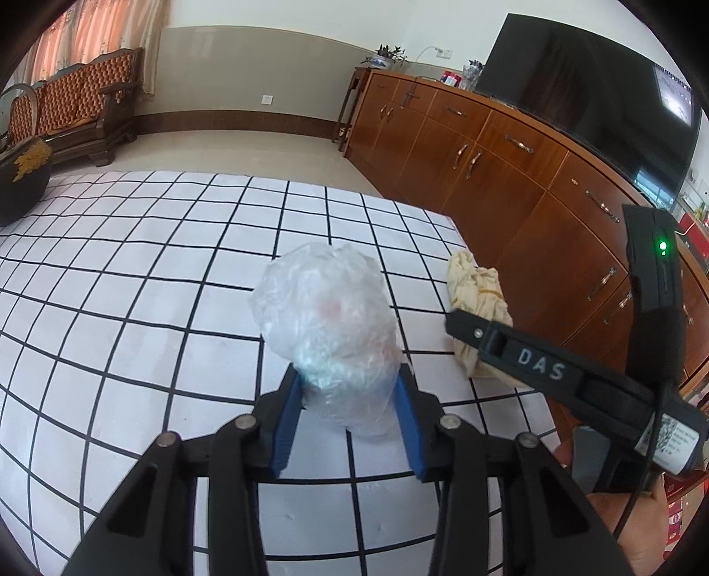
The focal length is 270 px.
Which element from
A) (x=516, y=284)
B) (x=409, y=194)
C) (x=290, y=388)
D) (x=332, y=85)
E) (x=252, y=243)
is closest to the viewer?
(x=290, y=388)

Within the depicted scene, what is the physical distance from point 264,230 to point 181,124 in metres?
2.373

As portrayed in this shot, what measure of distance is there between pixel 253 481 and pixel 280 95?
251.2cm

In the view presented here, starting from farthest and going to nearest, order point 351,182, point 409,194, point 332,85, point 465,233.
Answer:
point 332,85 > point 351,182 > point 409,194 > point 465,233

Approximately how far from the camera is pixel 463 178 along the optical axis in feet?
3.162

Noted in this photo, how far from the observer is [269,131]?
197.4 centimetres

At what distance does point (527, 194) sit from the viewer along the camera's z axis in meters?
0.715

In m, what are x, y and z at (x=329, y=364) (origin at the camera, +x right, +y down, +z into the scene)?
(-0.006, 0.025, 0.107)

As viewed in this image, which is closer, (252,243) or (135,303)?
(135,303)

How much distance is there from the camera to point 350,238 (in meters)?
0.248

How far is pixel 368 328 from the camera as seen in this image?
11.0cm

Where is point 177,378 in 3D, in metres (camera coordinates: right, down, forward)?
(-0.088, 0.040, 0.119)

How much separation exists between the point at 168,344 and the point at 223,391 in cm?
4.5

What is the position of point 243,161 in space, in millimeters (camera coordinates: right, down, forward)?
(-616, -861, 1411)

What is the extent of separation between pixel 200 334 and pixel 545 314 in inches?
36.91

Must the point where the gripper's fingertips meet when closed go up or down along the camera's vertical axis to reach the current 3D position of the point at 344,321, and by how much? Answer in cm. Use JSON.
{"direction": "up", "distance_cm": 2.7}

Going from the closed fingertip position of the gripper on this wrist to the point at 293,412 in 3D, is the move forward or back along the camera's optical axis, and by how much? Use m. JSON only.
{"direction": "back", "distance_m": 0.036}

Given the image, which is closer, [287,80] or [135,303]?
[135,303]

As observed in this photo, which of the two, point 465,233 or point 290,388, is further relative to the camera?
point 465,233

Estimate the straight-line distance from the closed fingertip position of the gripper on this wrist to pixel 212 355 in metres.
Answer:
0.073

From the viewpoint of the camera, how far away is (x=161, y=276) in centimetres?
15.9

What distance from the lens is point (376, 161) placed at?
151.7cm

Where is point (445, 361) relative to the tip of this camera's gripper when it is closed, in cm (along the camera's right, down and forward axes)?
(7.0, 0.6, 4.4)

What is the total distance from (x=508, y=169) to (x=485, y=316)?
3.026 ft

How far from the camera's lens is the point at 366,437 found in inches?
4.98

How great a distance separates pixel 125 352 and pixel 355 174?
1.802 meters

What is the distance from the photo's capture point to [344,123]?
6.572ft
